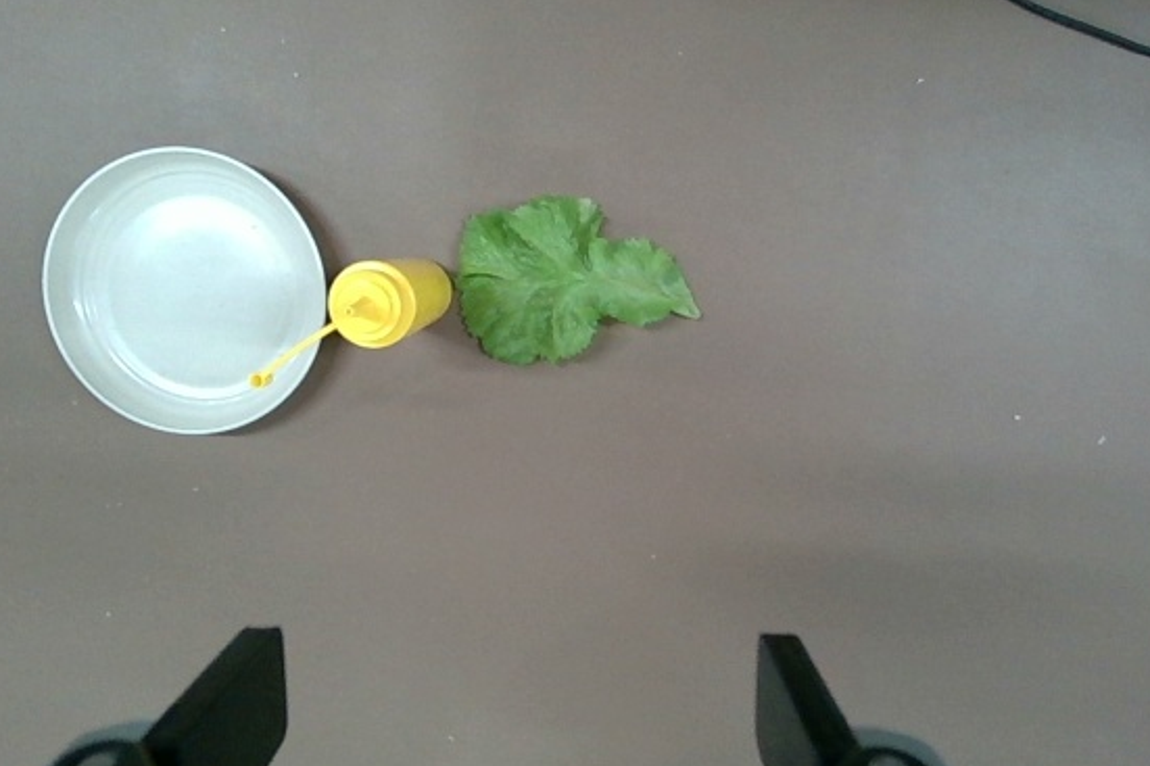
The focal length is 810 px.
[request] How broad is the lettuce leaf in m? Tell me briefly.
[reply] 0.142m, roughly.
